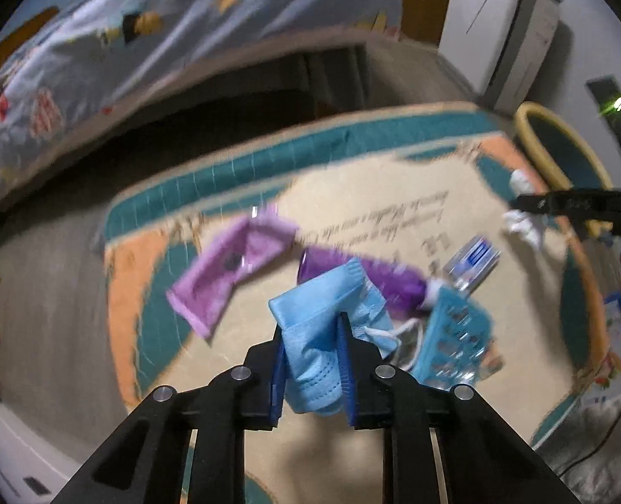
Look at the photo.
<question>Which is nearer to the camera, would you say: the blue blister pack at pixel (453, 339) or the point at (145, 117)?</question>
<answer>the blue blister pack at pixel (453, 339)</answer>
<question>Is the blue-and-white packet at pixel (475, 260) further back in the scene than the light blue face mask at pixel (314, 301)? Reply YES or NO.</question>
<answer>YES</answer>
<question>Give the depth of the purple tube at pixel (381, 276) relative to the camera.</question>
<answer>16.8 centimeters</answer>
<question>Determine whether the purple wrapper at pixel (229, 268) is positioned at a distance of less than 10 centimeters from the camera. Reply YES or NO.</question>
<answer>NO</answer>
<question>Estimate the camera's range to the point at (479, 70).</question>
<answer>58.6 centimeters</answer>
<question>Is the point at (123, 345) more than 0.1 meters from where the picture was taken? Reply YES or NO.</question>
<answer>YES</answer>
